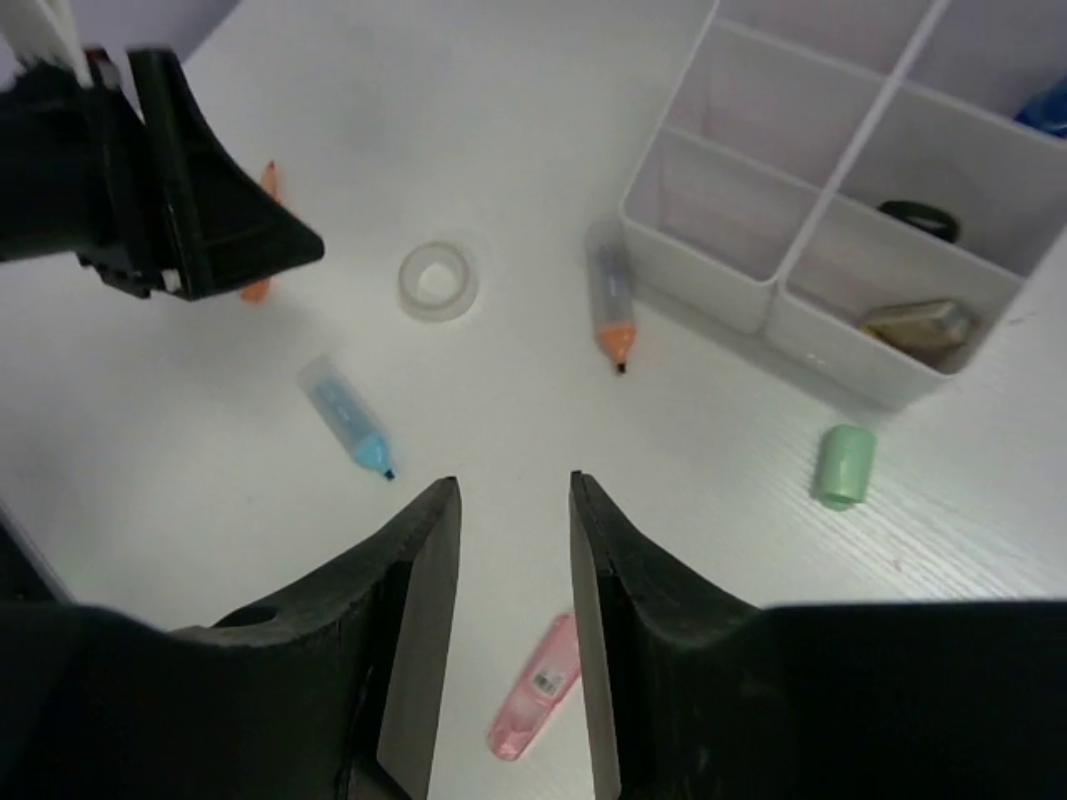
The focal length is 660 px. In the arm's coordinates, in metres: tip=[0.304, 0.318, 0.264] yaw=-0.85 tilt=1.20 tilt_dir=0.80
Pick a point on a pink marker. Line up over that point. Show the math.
Pink marker: at (554, 667)
Where the gripper would land: (617, 570)
Gap right in the picture ≈ -0.036 m
Gap up in the picture ≈ -0.052 m
Picture right, in the arm's axes = (cos(yaw), sin(yaw)) = (cos(-0.85), sin(-0.85)) = (0.660, -0.751)
Picture up, in the arm's axes = (-sin(yaw), cos(yaw)) = (0.751, 0.660)
Move = gap right × picture right + gap up × picture up = -0.036 × (0.660, -0.751) + (-0.052) × (0.751, 0.660) = (-0.063, -0.007) m
New position = tip + move = (0.304, 0.318) + (-0.063, -0.007) = (0.241, 0.311) m
Distance to move = √((-0.063)² + (-0.007)²) = 0.063 m
Lined up to begin with (within 0.02 m)? 0.063 ≥ 0.02, so no
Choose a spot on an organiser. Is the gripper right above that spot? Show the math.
Organiser: at (812, 112)
Where the gripper would land: (617, 570)
Gap right in the picture ≈ 0.120 m
Gap up in the picture ≈ 0.223 m
Picture right, in the arm's axes = (cos(yaw), sin(yaw)) = (cos(-0.85), sin(-0.85)) = (0.660, -0.751)
Picture up, in the arm's axes = (-sin(yaw), cos(yaw)) = (0.751, 0.660)
Move = gap right × picture right + gap up × picture up = 0.120 × (0.660, -0.751) + 0.223 × (0.751, 0.660) = (0.247, 0.057) m
New position = tip + move = (0.304, 0.318) + (0.247, 0.057) = (0.551, 0.375) m
Distance to move = √(0.247² + 0.057²) = 0.253 m
Lined up (within 0.02 m)? 0.253 ≥ 0.02, so no
